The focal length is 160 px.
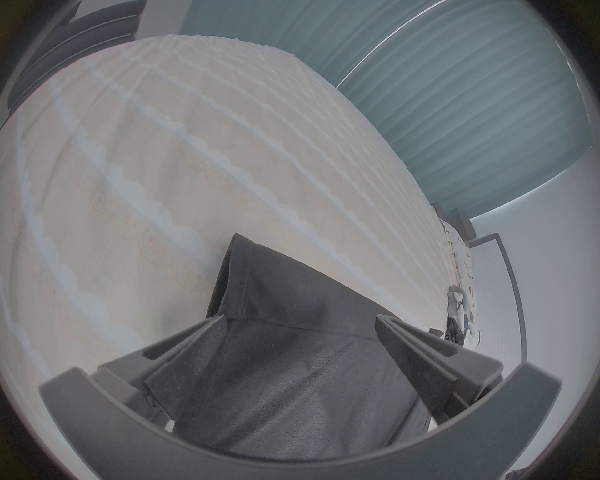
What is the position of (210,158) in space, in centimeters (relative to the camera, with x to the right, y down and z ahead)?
(-8.3, -7.7, 13.0)

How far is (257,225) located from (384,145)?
0.808 metres

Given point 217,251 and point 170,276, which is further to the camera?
point 217,251

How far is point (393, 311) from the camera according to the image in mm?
217

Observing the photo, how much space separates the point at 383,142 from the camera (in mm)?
686

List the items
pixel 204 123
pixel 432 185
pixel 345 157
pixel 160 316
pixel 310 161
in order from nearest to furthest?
pixel 160 316, pixel 204 123, pixel 310 161, pixel 345 157, pixel 432 185

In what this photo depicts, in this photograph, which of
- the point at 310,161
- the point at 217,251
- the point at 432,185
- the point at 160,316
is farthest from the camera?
the point at 432,185

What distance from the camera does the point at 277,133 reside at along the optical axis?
199 mm

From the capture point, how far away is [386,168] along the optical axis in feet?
1.564

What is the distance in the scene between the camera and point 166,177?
102 mm

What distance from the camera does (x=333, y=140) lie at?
11.75 inches

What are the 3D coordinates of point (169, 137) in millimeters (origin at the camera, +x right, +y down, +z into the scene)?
(-122, -97, 111)

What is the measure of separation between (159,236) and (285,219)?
4.24 inches

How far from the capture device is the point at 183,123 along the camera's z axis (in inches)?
4.82

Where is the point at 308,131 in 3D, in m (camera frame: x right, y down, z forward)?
(0.016, -0.193, 0.253)

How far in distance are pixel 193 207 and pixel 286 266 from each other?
0.085 meters

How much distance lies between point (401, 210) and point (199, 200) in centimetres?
46.3

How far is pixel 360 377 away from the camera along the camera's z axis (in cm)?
13.2

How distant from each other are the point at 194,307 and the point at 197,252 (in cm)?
3.7

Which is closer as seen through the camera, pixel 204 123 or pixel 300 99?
pixel 204 123

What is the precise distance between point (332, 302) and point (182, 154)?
0.191 m

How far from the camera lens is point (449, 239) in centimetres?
92.0
